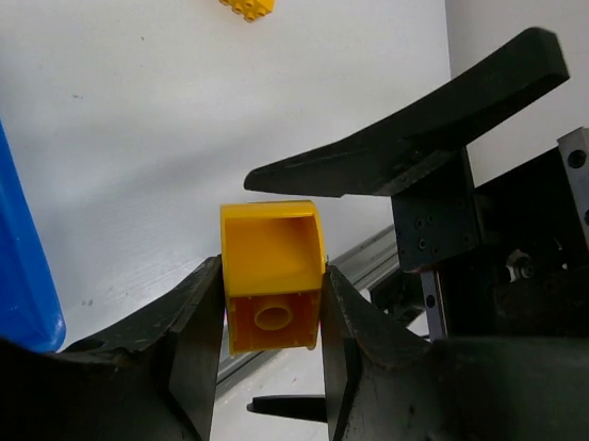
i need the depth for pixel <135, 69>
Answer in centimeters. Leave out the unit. 34.7
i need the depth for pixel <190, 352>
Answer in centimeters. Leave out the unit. 9.6
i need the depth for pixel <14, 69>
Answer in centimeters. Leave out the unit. 28.5
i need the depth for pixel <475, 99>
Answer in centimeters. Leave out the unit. 14.6
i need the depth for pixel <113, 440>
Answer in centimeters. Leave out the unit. 6.1
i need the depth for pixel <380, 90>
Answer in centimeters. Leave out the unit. 61.3
